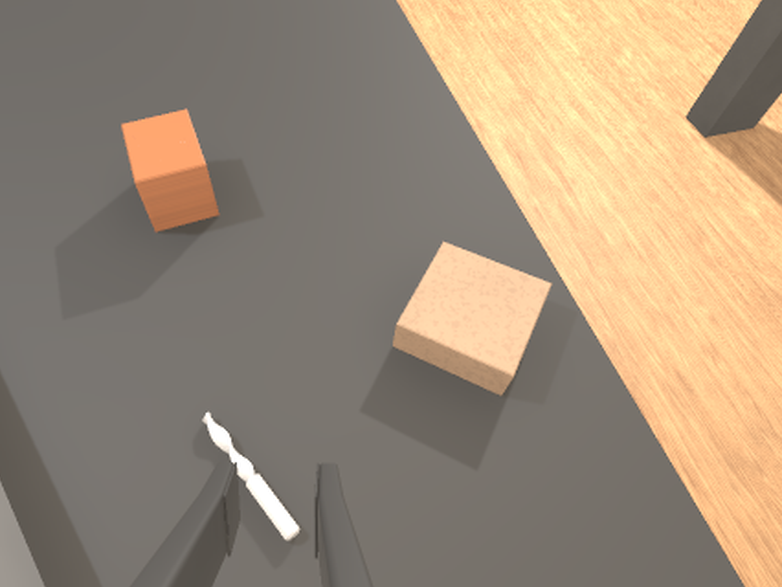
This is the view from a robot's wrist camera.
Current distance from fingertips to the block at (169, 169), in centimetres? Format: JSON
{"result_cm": 23.1}
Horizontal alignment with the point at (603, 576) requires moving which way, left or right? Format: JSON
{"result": "right"}
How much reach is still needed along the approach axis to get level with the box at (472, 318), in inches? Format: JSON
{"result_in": 5.1}
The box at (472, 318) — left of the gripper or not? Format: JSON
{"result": false}
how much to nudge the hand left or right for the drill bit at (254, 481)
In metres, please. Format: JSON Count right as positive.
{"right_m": -0.022}
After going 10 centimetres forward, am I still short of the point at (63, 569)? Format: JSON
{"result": false}
